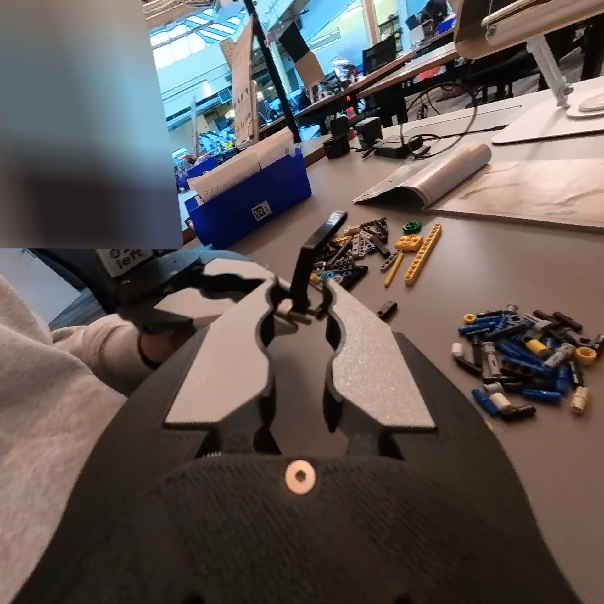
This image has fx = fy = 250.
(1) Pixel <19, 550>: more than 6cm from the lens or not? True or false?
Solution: True
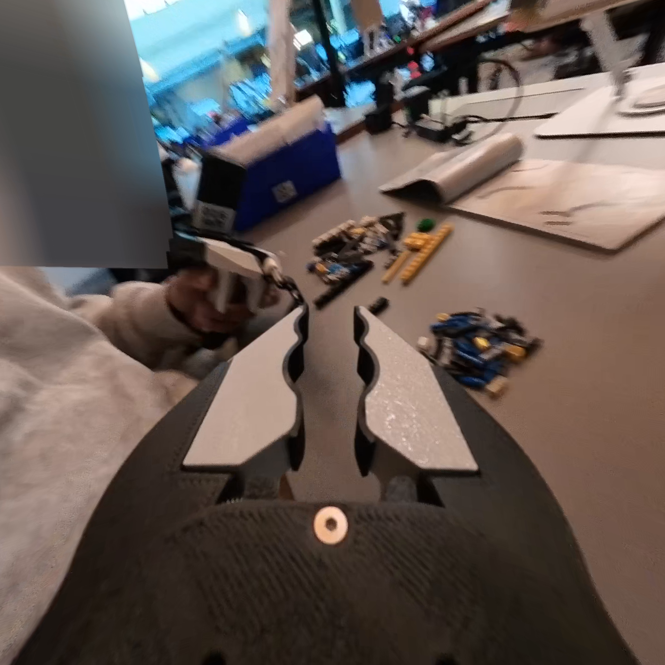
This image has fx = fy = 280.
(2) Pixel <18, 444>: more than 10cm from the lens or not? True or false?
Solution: True
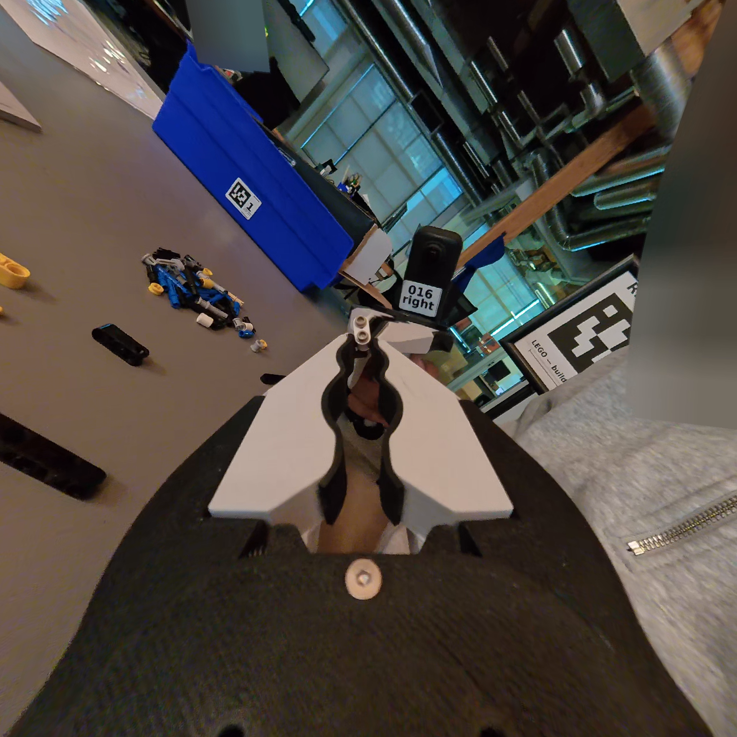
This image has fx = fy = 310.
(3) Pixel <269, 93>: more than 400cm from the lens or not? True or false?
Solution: False
